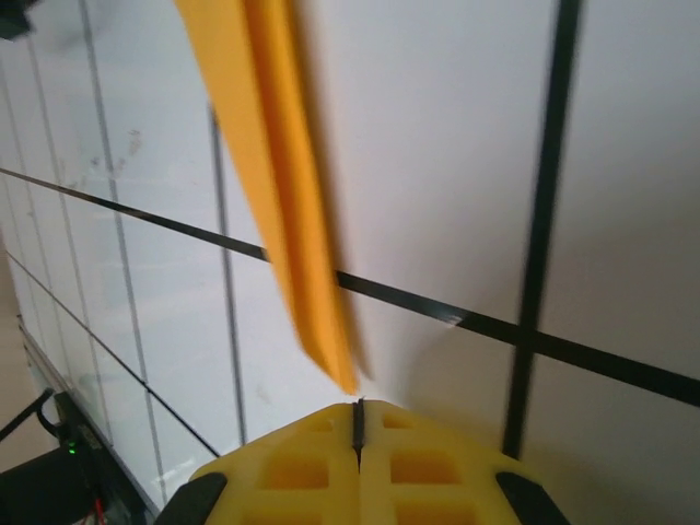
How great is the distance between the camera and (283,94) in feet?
0.320

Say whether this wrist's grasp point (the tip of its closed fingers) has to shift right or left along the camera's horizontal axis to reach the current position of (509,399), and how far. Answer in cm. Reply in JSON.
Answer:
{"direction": "right", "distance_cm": 2.8}

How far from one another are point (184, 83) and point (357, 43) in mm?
75

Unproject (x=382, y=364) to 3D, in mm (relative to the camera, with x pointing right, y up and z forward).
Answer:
(8, -23, 103)

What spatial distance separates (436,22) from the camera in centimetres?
7.4

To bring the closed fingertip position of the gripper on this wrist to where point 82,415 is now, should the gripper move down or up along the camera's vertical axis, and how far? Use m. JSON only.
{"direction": "down", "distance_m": 0.102}

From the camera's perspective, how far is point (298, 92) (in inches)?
3.80

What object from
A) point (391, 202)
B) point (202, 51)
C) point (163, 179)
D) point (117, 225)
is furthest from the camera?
point (117, 225)

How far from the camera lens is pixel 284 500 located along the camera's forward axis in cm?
5.8

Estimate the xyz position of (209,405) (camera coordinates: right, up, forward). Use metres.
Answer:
(-0.059, -0.058, 0.182)

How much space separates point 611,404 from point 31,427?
773 mm

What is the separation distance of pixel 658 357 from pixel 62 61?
27.0 centimetres

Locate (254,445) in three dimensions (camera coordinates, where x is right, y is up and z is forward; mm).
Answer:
(-16, -30, 72)

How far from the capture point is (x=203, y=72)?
0.380ft

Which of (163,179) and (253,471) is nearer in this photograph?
(253,471)

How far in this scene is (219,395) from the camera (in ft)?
0.565

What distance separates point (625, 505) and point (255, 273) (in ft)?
0.341

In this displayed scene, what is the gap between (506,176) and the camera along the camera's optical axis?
0.072 m

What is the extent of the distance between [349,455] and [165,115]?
0.440ft

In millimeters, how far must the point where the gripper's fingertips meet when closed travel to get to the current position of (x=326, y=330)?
24

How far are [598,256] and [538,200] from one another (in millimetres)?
12

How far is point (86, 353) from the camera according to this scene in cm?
32.7

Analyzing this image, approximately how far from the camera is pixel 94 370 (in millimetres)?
321

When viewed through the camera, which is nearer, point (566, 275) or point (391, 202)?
point (566, 275)

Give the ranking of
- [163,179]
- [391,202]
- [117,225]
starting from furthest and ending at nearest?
[117,225], [163,179], [391,202]

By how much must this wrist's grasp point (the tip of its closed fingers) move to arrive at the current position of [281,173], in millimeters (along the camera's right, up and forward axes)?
(-18, 57, 10)
